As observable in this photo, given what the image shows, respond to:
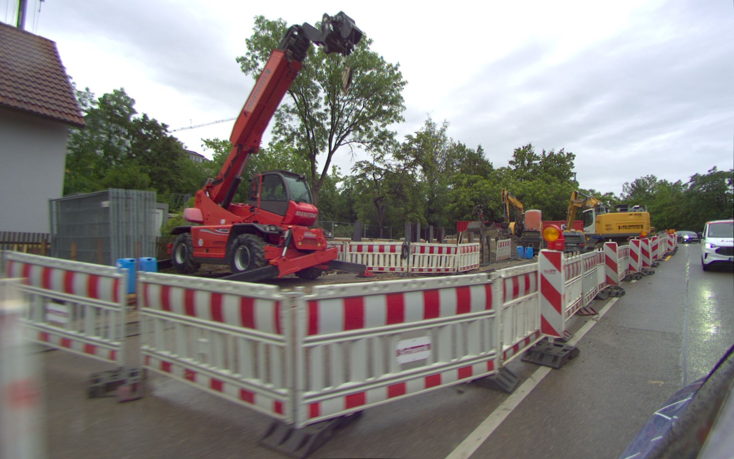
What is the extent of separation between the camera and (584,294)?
7129 millimetres

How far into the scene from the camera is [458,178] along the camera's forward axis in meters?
43.8

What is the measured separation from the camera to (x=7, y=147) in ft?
33.4

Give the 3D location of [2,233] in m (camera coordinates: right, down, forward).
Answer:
(-9.49, 0.21, 10.02)

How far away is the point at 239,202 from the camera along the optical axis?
12411 mm

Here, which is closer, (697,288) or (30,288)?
(30,288)

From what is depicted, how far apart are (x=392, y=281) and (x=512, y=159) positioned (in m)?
50.8

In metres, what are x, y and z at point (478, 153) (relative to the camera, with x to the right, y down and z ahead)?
(14.23, -8.38, 46.27)

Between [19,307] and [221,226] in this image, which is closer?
[19,307]

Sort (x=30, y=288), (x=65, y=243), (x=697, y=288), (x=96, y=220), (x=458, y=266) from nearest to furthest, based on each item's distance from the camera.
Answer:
(x=30, y=288) → (x=96, y=220) → (x=65, y=243) → (x=697, y=288) → (x=458, y=266)

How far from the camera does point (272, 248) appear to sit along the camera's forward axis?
8.99 meters

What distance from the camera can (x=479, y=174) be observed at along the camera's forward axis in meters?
42.6

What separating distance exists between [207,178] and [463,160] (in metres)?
39.7

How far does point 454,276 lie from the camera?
42.8ft

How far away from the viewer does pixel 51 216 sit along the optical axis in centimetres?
953

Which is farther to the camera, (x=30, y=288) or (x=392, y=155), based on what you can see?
(x=392, y=155)

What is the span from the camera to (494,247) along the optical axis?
20.8m

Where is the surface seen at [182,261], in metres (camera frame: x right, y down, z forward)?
(-5.32, 1.02, 11.24)

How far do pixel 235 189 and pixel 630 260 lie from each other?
13233 mm

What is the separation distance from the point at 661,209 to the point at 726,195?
8.60 meters

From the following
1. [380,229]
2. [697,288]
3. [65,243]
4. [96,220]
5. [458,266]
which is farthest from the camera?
[380,229]

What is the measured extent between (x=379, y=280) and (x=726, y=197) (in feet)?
222

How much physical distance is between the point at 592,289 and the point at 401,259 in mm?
6838
